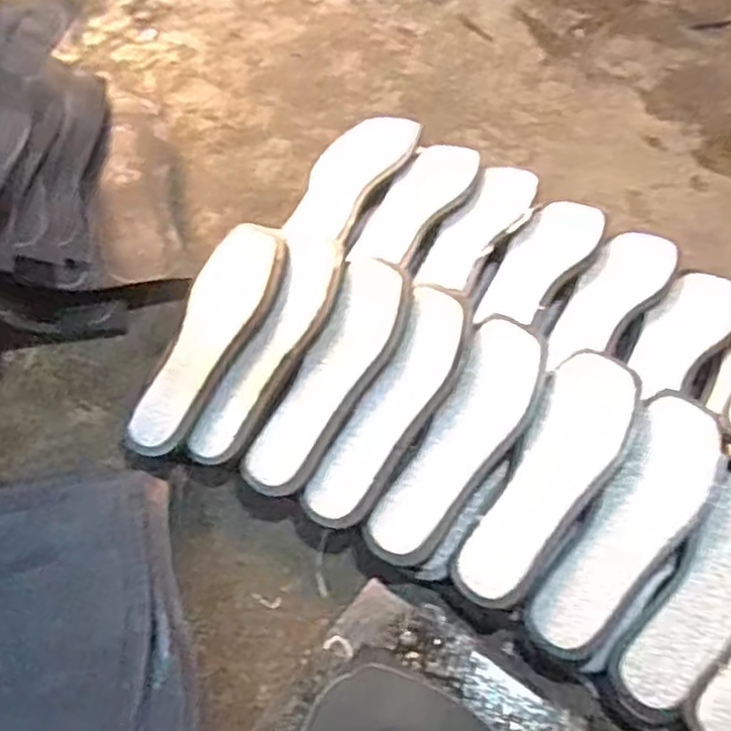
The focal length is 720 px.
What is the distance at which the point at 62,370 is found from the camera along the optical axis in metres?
0.676

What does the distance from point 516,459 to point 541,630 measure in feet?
0.435

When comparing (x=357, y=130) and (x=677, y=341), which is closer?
(x=677, y=341)

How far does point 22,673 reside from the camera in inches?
20.07

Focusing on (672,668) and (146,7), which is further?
(146,7)

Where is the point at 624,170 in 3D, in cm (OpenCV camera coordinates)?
(30.0, -22.7, 84.1)

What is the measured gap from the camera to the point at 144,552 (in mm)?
555

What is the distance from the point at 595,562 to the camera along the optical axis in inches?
21.96

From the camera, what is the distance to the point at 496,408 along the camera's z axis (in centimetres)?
60.4

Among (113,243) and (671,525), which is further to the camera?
(113,243)

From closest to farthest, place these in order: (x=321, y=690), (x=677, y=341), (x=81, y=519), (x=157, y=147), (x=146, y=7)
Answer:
1. (x=321, y=690)
2. (x=81, y=519)
3. (x=677, y=341)
4. (x=157, y=147)
5. (x=146, y=7)

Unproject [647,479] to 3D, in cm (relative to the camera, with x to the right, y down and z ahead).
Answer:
(22.5, 9.1, 57.8)

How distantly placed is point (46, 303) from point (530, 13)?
73.5cm

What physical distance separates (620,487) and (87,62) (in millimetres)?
786

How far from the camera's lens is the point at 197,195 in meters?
0.794

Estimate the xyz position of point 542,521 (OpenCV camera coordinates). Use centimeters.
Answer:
(13.9, 12.2, 56.8)

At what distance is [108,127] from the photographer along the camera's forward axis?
802 mm

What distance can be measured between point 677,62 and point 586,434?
60.4 cm

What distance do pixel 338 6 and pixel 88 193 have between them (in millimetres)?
464

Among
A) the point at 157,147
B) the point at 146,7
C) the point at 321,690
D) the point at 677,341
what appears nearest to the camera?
the point at 321,690

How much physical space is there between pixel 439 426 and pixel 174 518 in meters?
0.234

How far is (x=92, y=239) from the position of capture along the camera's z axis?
699 millimetres

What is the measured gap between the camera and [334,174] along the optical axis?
30.16 inches
